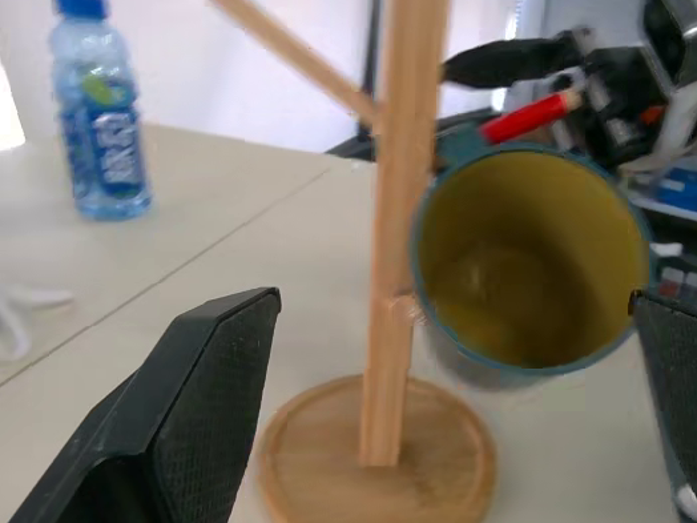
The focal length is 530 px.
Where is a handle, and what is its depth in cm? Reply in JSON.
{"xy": [557, 105], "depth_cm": 20.5}
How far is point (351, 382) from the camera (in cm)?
32.4
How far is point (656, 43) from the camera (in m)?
0.247
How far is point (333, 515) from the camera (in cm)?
24.3
